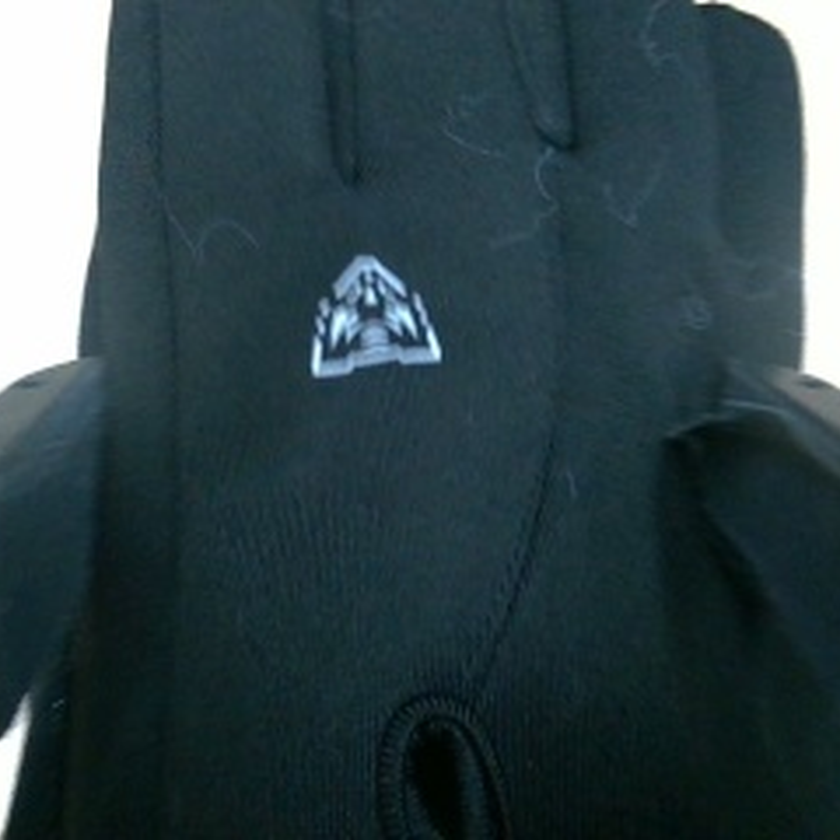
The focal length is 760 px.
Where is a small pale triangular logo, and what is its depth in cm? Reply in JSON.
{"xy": [376, 330], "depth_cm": 10.4}
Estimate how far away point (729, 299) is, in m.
0.114
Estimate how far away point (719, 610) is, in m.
0.099
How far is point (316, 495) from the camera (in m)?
0.097
